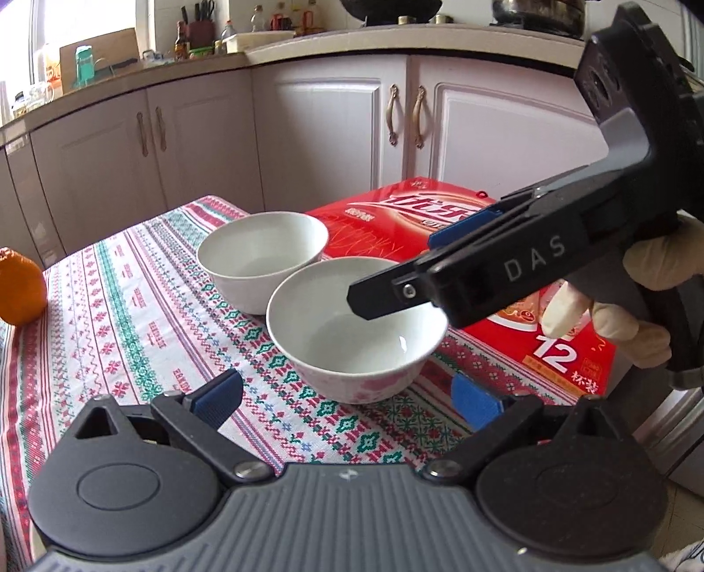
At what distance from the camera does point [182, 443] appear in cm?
It's roughly 7.3 cm from the lens.

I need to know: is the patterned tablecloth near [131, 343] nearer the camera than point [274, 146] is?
Yes.

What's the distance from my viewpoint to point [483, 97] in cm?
50.7 cm from the camera.

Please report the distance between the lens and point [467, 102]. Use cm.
It's roughly 53.5 cm from the lens.

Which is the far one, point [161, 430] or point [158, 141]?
I'd go with point [158, 141].

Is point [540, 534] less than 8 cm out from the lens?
Yes.

